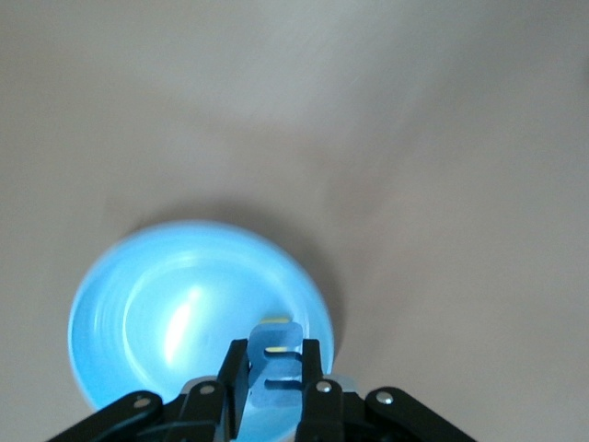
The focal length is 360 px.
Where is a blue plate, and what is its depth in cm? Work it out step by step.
Location: (182, 289)
Endpoints: (68, 330), (314, 286)
Span in the image = √((314 - 68)² + (330 - 286)²) = 250 px
Real span ≈ 18.4 cm
Distance = focal length × real span / span in the image = 360 × 18.4 / 250 = 26.5 cm
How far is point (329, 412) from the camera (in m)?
0.101
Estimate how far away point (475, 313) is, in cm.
28.6
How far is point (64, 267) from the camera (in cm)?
27.8
